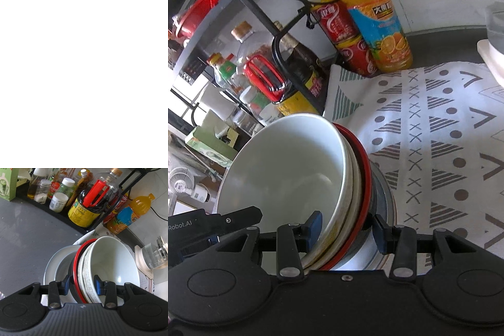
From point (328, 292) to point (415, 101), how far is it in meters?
0.311

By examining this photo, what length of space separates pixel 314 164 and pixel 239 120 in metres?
0.326

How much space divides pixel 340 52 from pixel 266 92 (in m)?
0.176

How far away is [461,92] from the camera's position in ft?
0.808

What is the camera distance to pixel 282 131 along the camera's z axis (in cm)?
17.9

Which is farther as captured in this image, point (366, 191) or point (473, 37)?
point (473, 37)

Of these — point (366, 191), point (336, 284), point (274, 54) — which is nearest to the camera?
point (336, 284)

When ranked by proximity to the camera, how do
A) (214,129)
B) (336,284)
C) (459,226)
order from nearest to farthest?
1. (336,284)
2. (459,226)
3. (214,129)

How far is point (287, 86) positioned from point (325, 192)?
0.695ft

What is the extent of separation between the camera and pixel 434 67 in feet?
0.955

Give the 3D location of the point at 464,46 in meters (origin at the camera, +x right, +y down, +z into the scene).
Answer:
(0.260, -0.254, 0.271)

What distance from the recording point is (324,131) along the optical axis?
148 millimetres

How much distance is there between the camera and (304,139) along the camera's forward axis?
17.5 cm

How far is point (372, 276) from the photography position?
54mm

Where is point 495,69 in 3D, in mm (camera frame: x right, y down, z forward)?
(262, -166, 204)

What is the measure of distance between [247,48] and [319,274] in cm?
33.1

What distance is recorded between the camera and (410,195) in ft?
0.734

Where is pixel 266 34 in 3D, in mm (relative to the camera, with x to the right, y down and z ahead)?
(-119, -220, 249)

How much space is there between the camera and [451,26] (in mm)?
271

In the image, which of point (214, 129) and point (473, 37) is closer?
point (473, 37)

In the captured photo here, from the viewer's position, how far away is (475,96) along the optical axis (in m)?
0.229

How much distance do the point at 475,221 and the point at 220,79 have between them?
53.0cm
